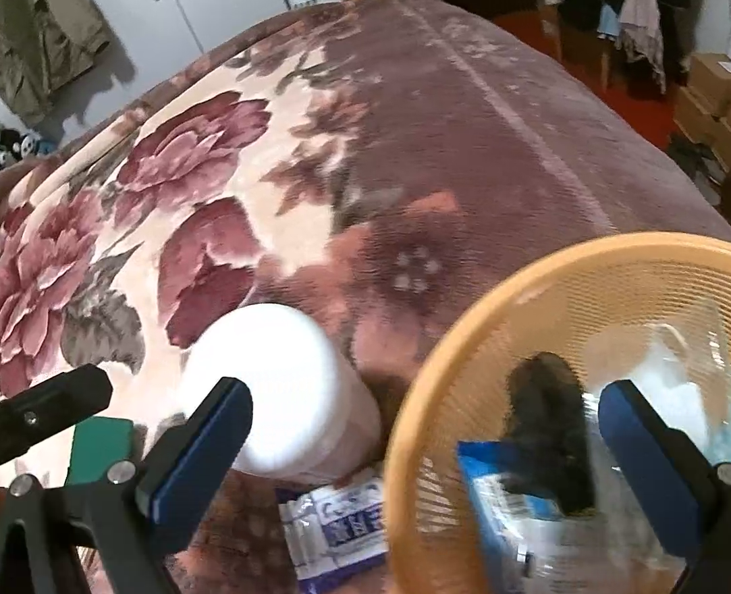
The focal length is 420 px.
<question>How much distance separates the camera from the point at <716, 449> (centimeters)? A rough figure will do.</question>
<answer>The point at <716, 449> sits about 16 centimeters away.</answer>
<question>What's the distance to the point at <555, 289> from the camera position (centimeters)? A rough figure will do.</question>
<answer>Estimated at 23 centimeters.</answer>
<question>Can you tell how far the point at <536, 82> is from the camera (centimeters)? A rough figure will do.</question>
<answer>Close to 51 centimeters.</answer>
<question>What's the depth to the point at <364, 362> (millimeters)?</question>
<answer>359 millimeters from the camera.</answer>
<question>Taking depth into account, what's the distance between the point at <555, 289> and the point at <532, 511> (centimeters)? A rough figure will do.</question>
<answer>Roughly 13 centimeters in a straight line.</answer>
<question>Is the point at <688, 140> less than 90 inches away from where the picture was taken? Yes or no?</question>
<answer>Yes.</answer>
